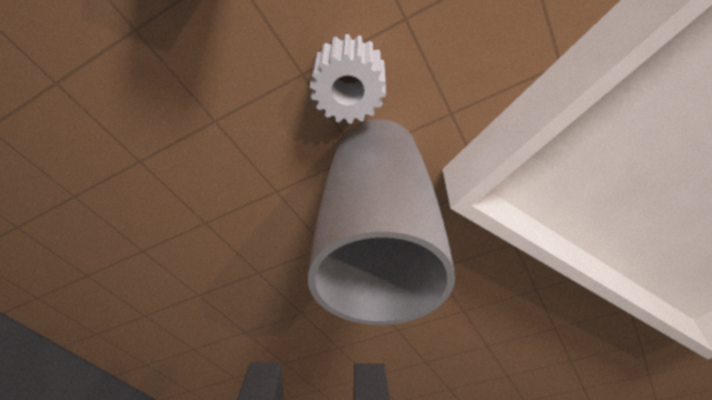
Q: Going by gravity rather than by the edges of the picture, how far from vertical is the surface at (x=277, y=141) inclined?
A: About 90 degrees
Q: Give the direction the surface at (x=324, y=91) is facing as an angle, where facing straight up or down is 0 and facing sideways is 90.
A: About 0 degrees
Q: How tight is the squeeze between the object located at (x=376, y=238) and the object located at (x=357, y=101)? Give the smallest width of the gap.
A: About 0.009 m
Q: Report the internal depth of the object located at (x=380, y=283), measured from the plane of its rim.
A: About 0.074 m
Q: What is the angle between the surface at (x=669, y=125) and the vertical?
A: About 90 degrees
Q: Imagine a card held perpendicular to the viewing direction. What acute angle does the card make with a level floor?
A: About 41 degrees
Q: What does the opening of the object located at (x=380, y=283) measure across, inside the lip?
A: About 0.048 m
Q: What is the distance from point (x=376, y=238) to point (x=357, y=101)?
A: About 0.065 m
